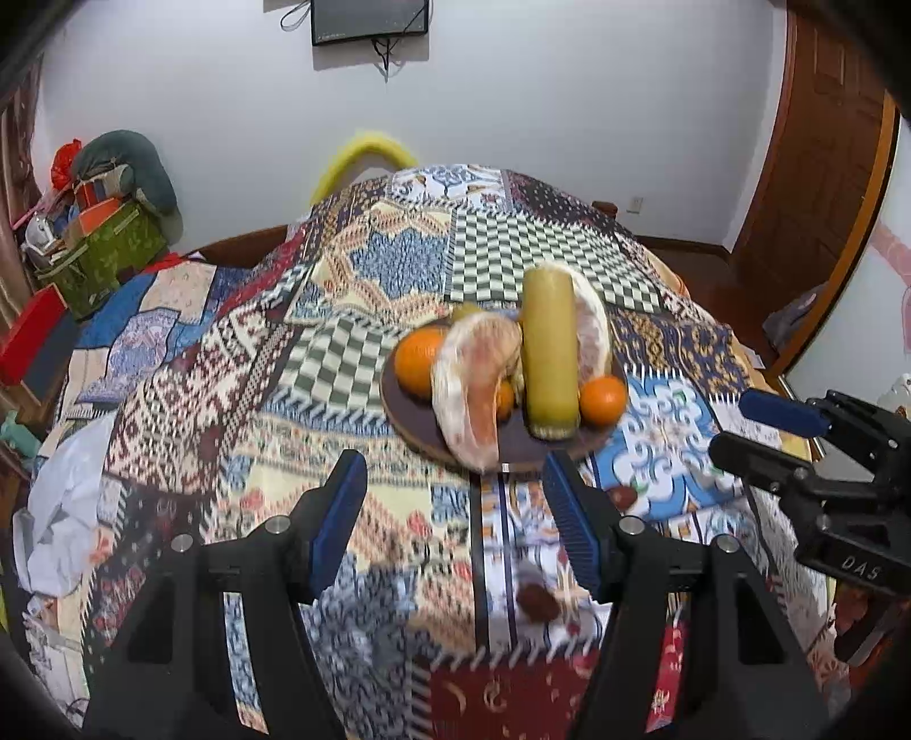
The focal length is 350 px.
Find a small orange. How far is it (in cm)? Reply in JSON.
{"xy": [602, 399], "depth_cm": 21.3}
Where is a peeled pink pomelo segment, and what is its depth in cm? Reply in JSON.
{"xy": [482, 345], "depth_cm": 22.0}
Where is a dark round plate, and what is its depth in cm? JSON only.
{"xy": [523, 453], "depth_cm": 21.5}
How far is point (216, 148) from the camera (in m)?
0.925
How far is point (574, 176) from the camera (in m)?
1.336
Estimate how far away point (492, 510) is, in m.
0.203
